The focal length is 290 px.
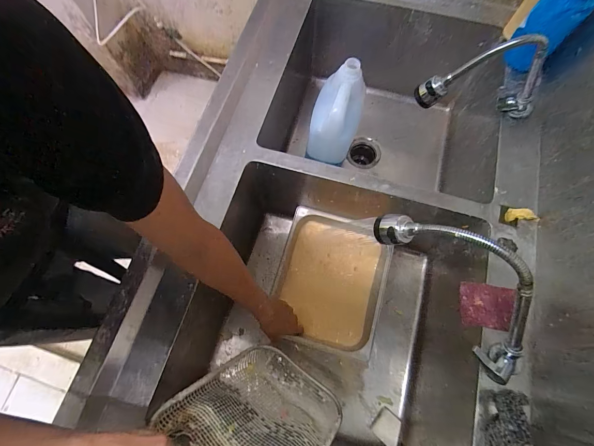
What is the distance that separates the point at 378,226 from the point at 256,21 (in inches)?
25.62

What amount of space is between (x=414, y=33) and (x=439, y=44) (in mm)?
78

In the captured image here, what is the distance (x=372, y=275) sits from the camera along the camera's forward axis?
0.790m

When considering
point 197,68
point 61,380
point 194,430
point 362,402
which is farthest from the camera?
point 197,68

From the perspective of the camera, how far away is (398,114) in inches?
40.43

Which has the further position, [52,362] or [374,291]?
[52,362]

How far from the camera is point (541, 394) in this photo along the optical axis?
0.463m

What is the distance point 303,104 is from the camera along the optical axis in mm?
1163

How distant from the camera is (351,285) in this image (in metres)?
0.791

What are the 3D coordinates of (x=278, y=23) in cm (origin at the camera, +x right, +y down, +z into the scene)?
(-4.7, -51.5, 76.1)

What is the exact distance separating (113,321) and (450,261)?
73.5cm

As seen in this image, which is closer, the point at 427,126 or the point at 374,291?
the point at 374,291

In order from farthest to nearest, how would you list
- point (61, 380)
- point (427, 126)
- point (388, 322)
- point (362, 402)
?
1. point (61, 380)
2. point (427, 126)
3. point (388, 322)
4. point (362, 402)

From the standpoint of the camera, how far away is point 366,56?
987mm

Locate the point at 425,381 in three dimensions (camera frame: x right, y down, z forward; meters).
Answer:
(0.318, 0.393, 0.728)

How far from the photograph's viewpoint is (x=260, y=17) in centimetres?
77.3

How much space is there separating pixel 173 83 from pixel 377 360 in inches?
77.38

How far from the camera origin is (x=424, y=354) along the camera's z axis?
2.497ft

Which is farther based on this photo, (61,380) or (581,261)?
(61,380)

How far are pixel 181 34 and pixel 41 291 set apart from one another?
1.604 m

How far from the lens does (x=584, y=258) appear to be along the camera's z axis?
1.483 ft

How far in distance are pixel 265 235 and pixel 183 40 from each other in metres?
1.422

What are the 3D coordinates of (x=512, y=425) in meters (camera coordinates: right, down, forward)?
(0.336, 0.314, 0.458)
